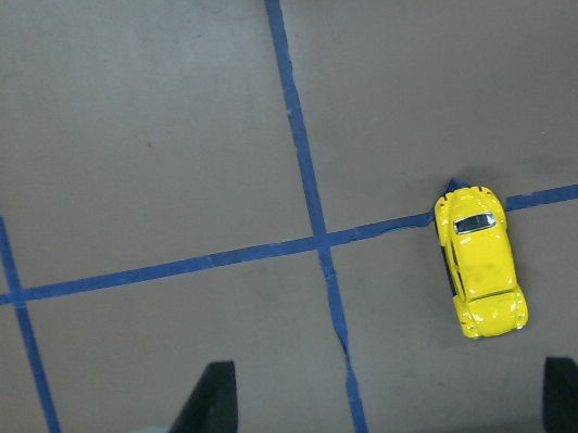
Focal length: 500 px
Prompt: How far to the left or right of where the gripper is pointing is the yellow beetle car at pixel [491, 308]? A rough figure will do. Say it as you would aloud.
Response: right eight centimetres

Prompt: Approach-axis distance from fingertips to the yellow beetle car, please. A rough figure will do. Say it as you would aloud.
Response: eighteen centimetres

